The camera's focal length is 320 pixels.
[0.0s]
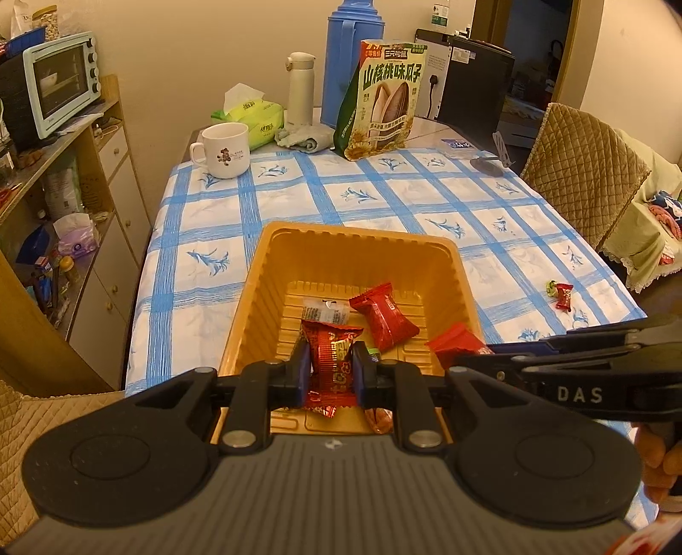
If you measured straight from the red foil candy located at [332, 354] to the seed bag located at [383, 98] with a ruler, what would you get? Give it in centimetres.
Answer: roughly 55.3 centimeters
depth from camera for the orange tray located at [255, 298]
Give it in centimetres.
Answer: roughly 26.9 centimeters
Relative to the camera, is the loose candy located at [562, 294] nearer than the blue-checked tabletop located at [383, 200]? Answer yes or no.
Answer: yes
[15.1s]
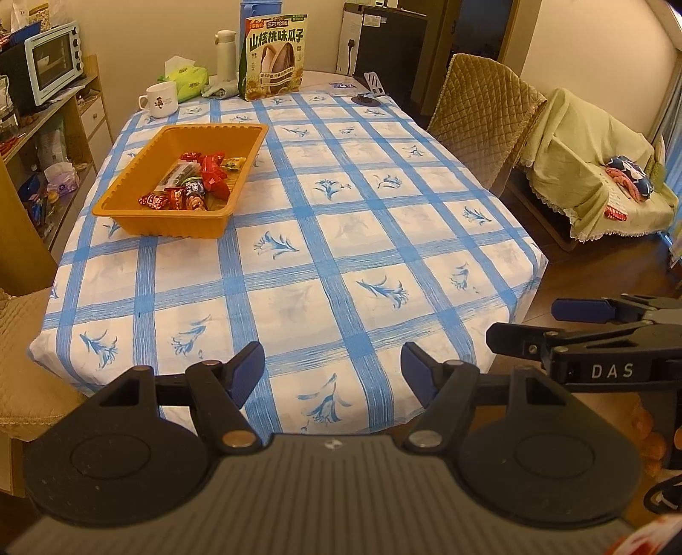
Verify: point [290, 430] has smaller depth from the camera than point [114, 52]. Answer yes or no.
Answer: yes
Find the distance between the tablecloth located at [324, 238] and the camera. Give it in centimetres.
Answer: roughly 43.5 centimeters
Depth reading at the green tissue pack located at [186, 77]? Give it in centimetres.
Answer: roughly 72.7 centimeters
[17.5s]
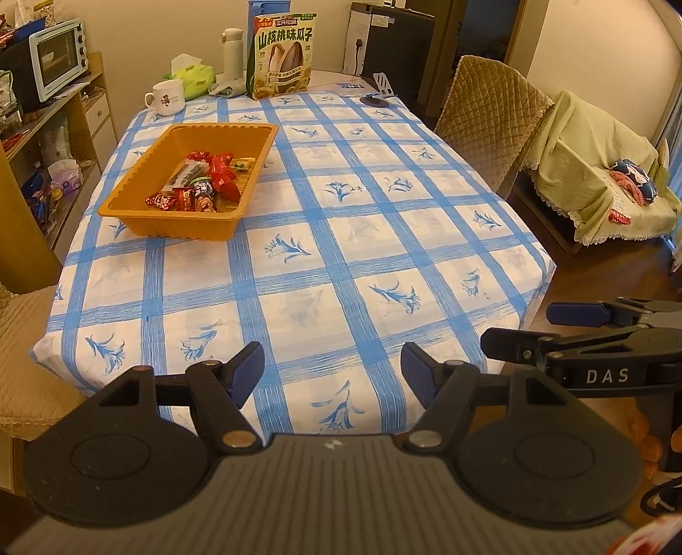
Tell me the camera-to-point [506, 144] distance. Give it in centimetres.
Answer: roughly 91.5 centimeters
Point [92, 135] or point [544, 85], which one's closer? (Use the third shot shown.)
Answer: point [92, 135]
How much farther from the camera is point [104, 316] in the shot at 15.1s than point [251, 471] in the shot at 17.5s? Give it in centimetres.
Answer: 26.1 centimeters
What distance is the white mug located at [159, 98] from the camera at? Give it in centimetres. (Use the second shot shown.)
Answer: roughly 63.5 centimeters
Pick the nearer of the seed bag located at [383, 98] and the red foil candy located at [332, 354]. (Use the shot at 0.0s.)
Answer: the red foil candy
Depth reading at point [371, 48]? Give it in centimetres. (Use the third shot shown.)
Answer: roughly 106.7 centimeters
